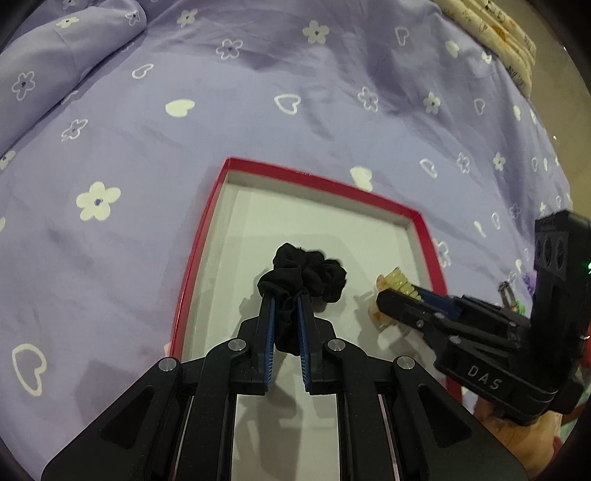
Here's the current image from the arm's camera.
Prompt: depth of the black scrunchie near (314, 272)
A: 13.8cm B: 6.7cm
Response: A

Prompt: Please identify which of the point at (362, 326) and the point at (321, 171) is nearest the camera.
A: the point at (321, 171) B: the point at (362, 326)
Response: B

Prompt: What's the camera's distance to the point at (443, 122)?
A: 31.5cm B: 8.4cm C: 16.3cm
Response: A

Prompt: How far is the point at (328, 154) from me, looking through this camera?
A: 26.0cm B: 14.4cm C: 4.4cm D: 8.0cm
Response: A

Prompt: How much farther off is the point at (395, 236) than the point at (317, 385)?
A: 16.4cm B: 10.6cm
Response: A

